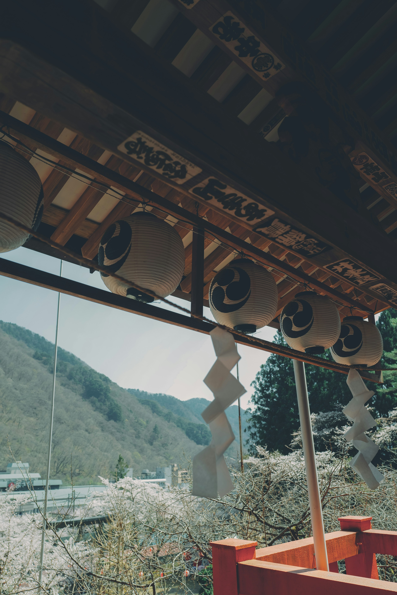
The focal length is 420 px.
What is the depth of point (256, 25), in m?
1.482
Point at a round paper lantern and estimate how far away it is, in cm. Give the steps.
Location: (143, 256)
Endpoints: (109, 227), (176, 287)
Span in the image = sqrt((176 - 109)**2 + (287 - 227)**2) = 90 px
Actual span ~ 34.7 cm
Depth = focal length * actual span / span in the image = 420 * 34.7 / 90 = 161.9 cm
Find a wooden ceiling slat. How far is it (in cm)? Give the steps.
Location: (81, 209)
Endpoints: (57, 242), (118, 157)
Span in the image = sqrt((118 - 57)**2 + (242 - 157)**2) = 105 px
Actual span ~ 50.6 cm
Depth = focal length * actual span / span in the image = 420 * 50.6 / 105 = 202.4 cm
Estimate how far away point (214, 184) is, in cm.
123.8
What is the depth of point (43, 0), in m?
0.984
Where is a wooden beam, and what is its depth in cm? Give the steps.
Location: (197, 270)
Endpoints: (196, 313), (197, 227)
Span in the image = sqrt((197 - 196)**2 + (313 - 227)**2) = 86 px
Actual span ~ 38.6 cm
Depth = focal length * actual span / span in the image = 420 * 38.6 / 86 = 188.5 cm
